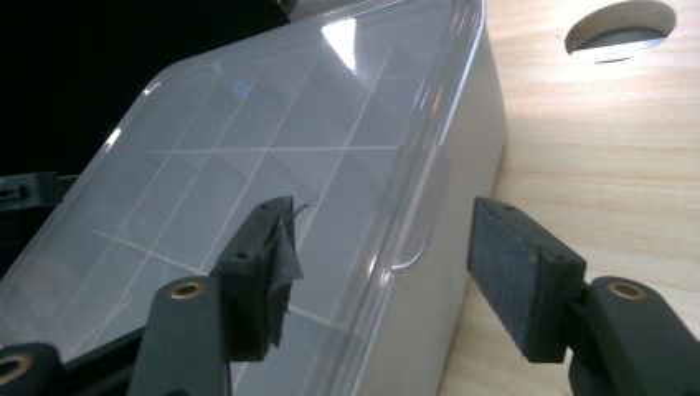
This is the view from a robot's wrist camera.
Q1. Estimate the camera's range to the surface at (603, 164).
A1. Somewhere near 175 mm.

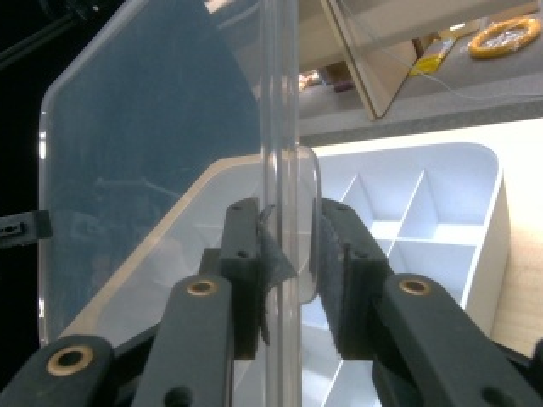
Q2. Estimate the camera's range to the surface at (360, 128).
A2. Somewhere near 1798 mm.

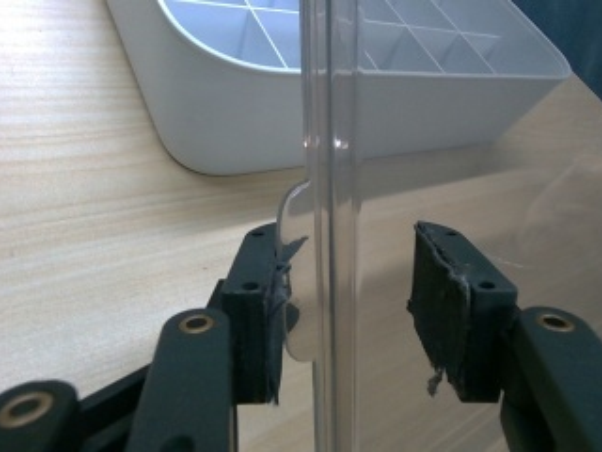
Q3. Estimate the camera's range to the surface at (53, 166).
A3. Somewhere near 195 mm.

